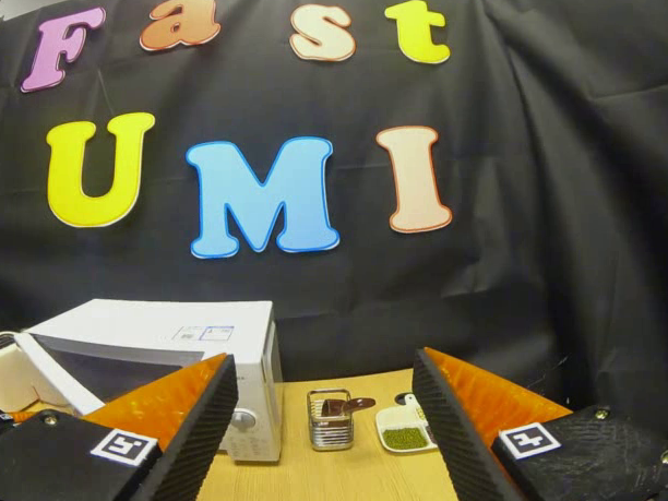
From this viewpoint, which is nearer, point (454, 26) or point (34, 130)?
point (34, 130)

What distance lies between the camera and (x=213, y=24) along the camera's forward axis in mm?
728

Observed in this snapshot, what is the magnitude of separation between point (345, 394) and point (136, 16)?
1.21 m

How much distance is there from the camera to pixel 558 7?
56.6cm

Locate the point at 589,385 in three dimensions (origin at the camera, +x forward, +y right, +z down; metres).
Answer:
(0.649, 0.647, 0.416)

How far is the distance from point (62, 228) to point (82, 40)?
0.64 m

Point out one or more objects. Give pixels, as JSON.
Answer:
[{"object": "wire utensil holder", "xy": [332, 418]}]

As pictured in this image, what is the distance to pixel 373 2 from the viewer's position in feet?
2.67

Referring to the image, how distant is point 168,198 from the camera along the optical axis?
742 millimetres

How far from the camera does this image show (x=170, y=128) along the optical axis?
73.1 centimetres

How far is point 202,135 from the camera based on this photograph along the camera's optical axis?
749 mm

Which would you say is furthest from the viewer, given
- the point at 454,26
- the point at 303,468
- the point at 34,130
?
the point at 454,26

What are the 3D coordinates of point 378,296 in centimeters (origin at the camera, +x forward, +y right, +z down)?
(83.7, 10.7, 12.8)

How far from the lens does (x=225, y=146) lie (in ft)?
2.50

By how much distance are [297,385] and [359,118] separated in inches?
29.62

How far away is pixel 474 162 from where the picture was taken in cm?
86.2

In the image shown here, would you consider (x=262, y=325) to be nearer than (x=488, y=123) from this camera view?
Yes

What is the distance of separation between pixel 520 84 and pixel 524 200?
15.66 inches
